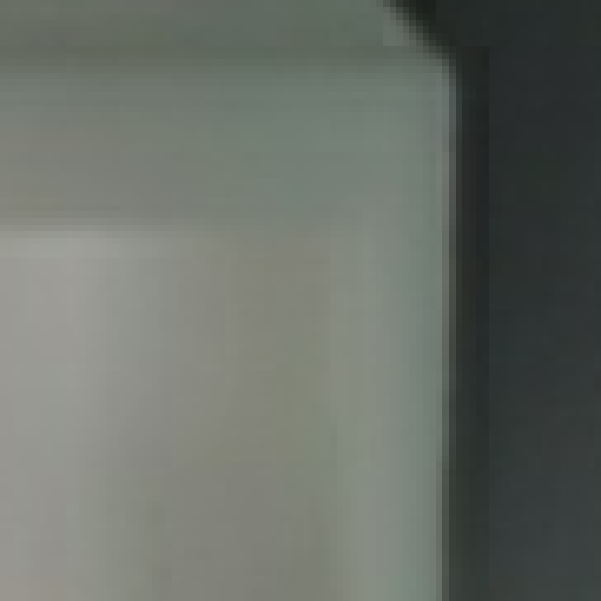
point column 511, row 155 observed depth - 173 millimeters.
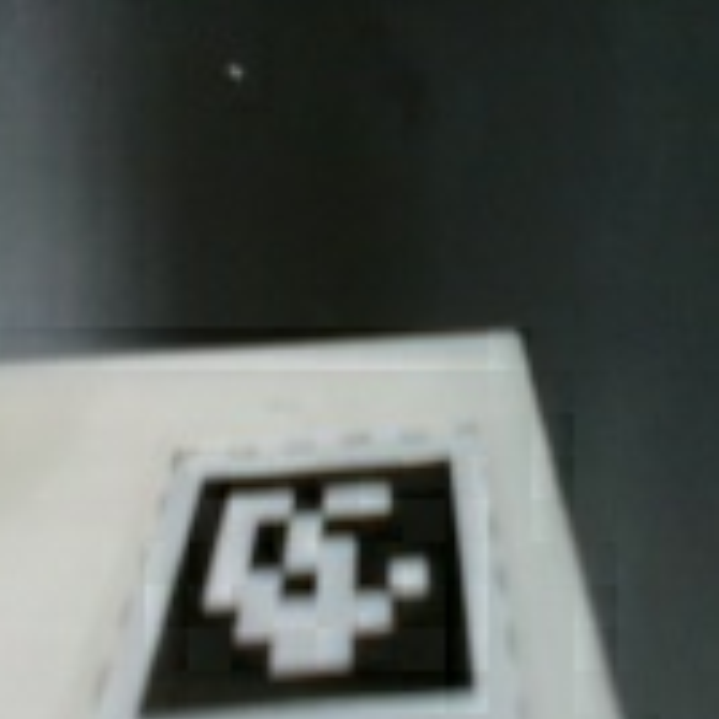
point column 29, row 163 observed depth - 145 millimeters.
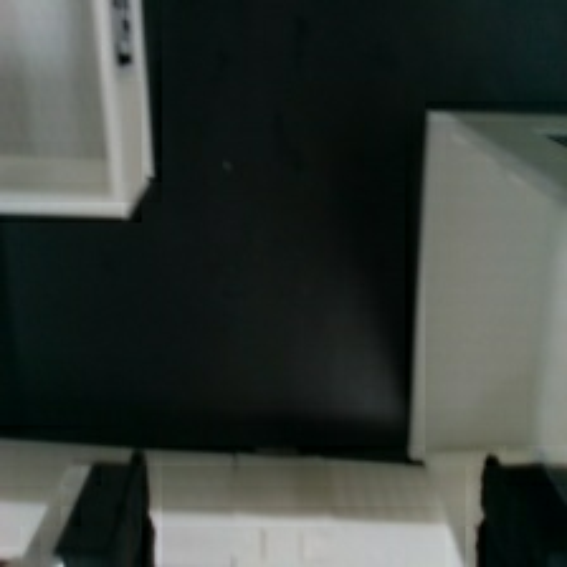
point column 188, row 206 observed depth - 210 millimeters.
